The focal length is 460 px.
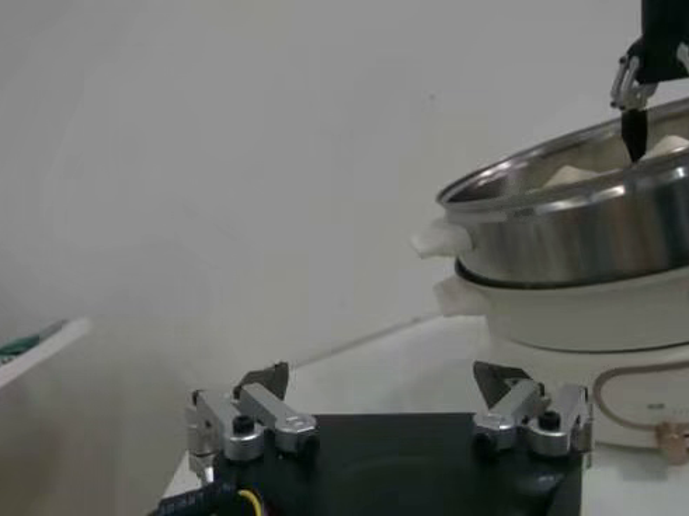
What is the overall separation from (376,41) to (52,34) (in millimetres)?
463

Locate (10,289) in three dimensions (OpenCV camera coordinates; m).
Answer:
(-0.531, 0.050, 0.742)

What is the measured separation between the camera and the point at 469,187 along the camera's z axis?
1.641 feet

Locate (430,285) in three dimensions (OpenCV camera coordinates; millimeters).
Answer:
(138, 44, 741)

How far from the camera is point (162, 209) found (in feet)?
2.352

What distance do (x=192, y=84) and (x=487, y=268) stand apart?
52.5cm

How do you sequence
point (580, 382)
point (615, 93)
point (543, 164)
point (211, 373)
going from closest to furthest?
point (580, 382)
point (615, 93)
point (543, 164)
point (211, 373)

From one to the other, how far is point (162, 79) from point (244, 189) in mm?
196

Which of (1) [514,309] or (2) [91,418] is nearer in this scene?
(1) [514,309]

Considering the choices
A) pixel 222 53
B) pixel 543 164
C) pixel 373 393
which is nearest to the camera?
pixel 543 164

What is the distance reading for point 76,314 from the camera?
0.751 meters

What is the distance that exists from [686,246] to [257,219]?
565 mm

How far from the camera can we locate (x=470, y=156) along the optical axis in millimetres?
699

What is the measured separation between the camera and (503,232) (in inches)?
13.55

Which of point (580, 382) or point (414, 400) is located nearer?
point (580, 382)

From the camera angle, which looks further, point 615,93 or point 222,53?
point 222,53

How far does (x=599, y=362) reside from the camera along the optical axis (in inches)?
12.82

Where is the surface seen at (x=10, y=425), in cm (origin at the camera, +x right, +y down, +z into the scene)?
(-56.8, 28.5, 79.1)

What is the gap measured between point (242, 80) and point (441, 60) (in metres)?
0.293

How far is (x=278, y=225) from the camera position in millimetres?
722

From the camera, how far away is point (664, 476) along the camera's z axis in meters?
0.315

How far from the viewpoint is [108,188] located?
2.331 ft

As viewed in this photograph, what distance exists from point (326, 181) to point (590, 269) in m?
0.464
